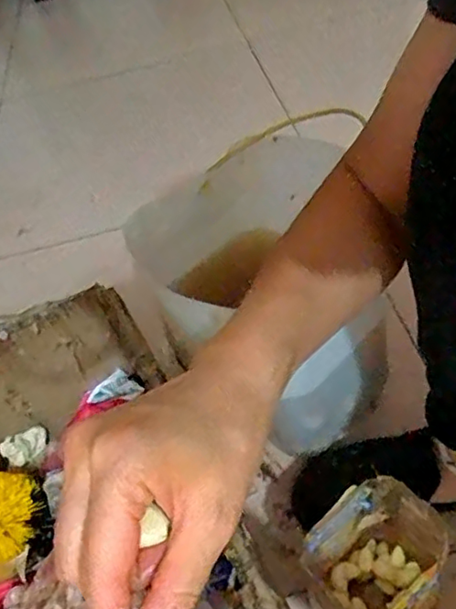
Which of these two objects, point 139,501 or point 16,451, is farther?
point 16,451

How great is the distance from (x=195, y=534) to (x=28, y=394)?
1.306ft

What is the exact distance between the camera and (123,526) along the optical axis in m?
0.206

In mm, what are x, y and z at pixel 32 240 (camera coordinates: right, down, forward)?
(-346, -113, 1030)

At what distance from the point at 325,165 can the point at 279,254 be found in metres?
0.303

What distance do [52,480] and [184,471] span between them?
0.982 feet

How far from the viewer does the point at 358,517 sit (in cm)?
48.8

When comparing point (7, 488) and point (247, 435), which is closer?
point (247, 435)

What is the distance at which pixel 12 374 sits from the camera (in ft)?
1.797

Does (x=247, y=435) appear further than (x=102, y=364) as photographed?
No

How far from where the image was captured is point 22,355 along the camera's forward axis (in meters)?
0.537

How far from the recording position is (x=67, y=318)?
52.2 centimetres

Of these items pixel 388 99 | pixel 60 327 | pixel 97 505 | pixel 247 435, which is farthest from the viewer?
pixel 60 327

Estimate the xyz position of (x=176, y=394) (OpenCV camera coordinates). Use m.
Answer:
(-0.022, 0.038, 0.244)

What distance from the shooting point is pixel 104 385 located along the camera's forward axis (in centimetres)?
56.6

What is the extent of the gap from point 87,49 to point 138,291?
337 mm

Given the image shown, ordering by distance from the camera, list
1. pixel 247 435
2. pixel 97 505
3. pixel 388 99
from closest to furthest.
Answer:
pixel 97 505 → pixel 247 435 → pixel 388 99

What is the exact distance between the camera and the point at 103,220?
0.909 meters

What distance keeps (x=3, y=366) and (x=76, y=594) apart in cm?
21.3

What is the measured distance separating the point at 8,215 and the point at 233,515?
0.887 meters

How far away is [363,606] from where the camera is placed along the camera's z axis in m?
0.489

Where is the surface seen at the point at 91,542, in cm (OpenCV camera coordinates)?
(-4.9, 8.4, 20.7)

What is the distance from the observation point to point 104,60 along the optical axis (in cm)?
58.5
